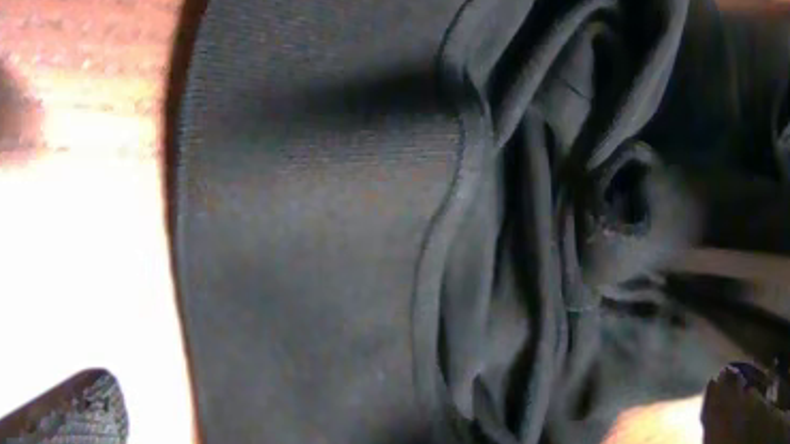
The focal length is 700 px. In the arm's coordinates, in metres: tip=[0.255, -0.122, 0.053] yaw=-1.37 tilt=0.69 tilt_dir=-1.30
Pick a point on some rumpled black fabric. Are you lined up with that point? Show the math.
Rumpled black fabric: pixel (349, 199)
Going straight down, the gripper lands at: (212, 224)
Gap right in the image ≈ 0.029 m
Gap up in the image ≈ -0.002 m
Image right, in the arm's axes = (cos(yaw), sin(yaw)) = (cos(-1.37), sin(-1.37)) = (0.199, -0.980)
Image up, in the arm's axes = (-sin(yaw), cos(yaw)) = (0.980, 0.199)
Move = gap right * image right + gap up * image up = 0.029 * (0.199, -0.980) + (-0.002) * (0.980, 0.199) = (0.004, -0.029) m
Target = tip + move = (0.255, -0.122) + (0.004, -0.029) = (0.259, -0.151) m
Distance to move = sqrt(0.004^2 + (-0.029)^2) = 0.029 m
Lined up (within 0.02 m)? 0.029 >= 0.02, so no
